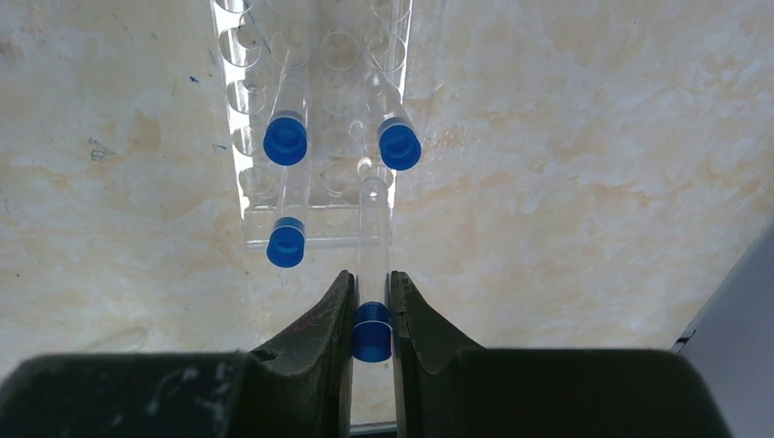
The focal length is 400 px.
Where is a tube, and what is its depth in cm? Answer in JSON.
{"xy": [288, 234], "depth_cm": 13.9}
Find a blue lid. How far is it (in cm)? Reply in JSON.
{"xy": [283, 139], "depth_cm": 11.8}
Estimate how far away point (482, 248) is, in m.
0.269
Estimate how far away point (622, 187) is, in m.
0.259
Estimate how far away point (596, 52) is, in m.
0.205
